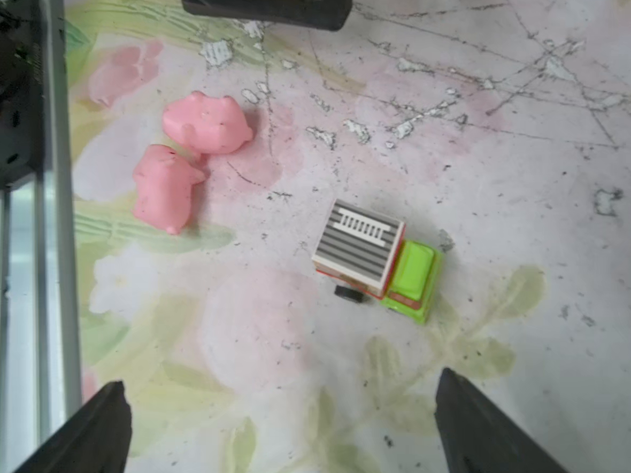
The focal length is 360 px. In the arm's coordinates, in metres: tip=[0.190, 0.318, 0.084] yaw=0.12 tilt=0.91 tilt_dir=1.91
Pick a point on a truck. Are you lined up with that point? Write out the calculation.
Truck: pixel (378, 257)
Spot straight below the gripper: (326, 386)
Error right in the picture ≈ 0.027 m
Error up in the picture ≈ 0.043 m
Picture right, in the arm's axes = (cos(yaw), sin(yaw)) = (cos(0.12), sin(0.12)) = (0.993, 0.120)
Picture up, in the arm's axes = (-sin(yaw), cos(yaw)) = (-0.120, 0.993)
Move = error right × picture right + error up × picture up = 0.027 × (0.993, 0.120) + 0.043 × (-0.120, 0.993) = (0.022, 0.046) m
New position = tip + move = (0.190, 0.318) + (0.022, 0.046) = (0.212, 0.364) m
Distance to move = √(0.022² + 0.046²) = 0.051 m
Lined up (within 0.02 m)? 0.051 ≥ 0.02, so no
